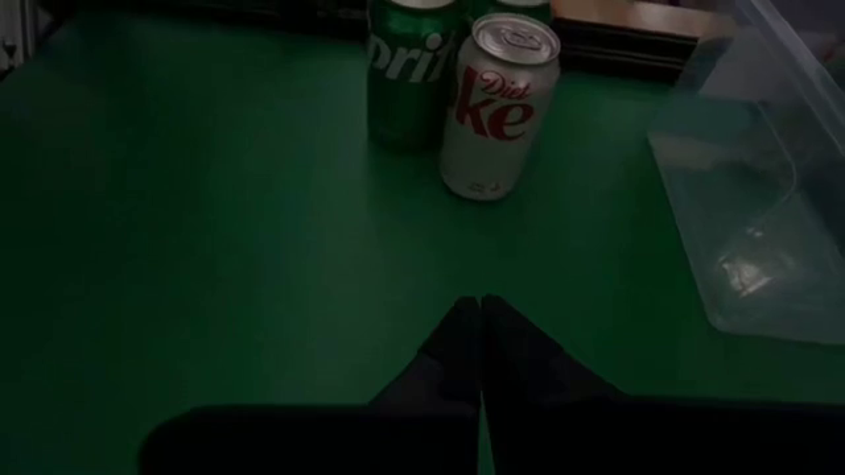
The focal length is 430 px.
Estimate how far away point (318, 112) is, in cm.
38.4
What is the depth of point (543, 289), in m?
0.303
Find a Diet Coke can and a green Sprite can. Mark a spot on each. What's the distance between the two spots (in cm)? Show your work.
Diet Coke can: pixel (495, 112), depth ≈ 26.5 cm
Green Sprite can: pixel (405, 73), depth ≈ 29.8 cm
Difference across the image ≈ 6.8 cm
Depth difference = 29.8 − 26.5 = 3.3 cm
Distance = √(difference across the image² + depth difference²) = √(6.8² + 3.3²) = 7.6 cm
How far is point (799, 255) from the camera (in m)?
0.253
